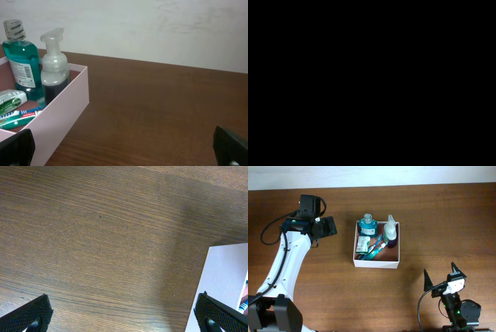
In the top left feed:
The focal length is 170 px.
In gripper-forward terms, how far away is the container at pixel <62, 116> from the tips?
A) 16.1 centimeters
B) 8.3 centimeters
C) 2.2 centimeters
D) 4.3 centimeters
A
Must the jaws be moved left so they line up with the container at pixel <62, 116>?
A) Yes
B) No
A
